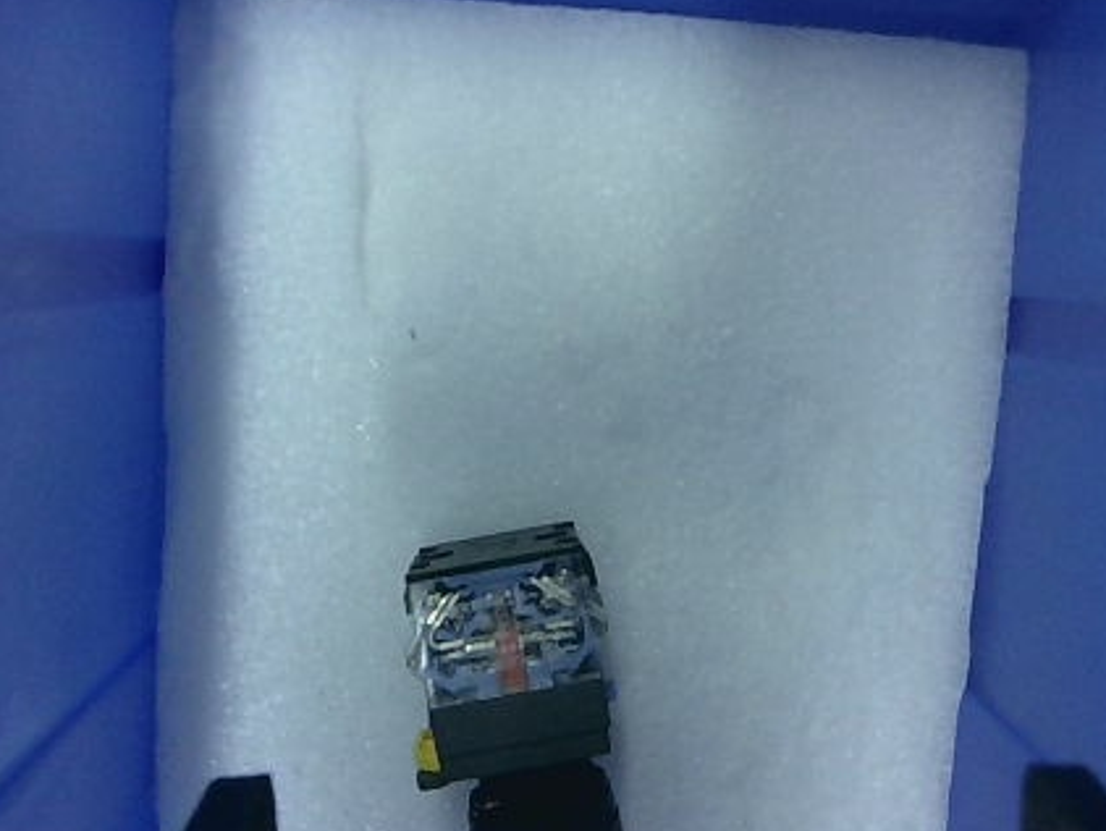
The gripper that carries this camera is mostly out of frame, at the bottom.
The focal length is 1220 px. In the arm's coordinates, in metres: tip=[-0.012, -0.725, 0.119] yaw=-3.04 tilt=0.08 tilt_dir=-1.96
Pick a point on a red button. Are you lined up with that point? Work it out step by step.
Red button: at (517, 737)
Going straight down, the gripper lands at: (605, 673)
Gap right in the image: about -0.015 m
Gap up in the image: about -0.012 m
Image right, in the arm's axes = (cos(yaw), sin(yaw)) = (cos(-3.04), sin(-3.04)) = (-0.995, -0.101)
Image up, in the arm's axes = (-sin(yaw), cos(yaw)) = (0.101, -0.995)
Move = gap right * image right + gap up * image up = -0.015 * (-0.995, -0.101) + (-0.012) * (0.101, -0.995) = (0.014, 0.013) m
Target = tip + move = (-0.012, -0.725) + (0.014, 0.013) = (0.002, -0.712) m
Length of the move = sqrt(0.014^2 + 0.013^2) = 0.019 m
Lined up (within 0.02 m)? 0.019 < 0.02, so yes
